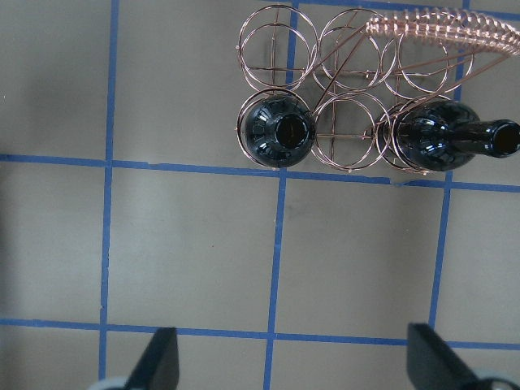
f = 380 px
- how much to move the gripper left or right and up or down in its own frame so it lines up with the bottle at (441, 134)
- 15.4cm to the right and 9.7cm up
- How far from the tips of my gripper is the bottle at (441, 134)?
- 26.9cm
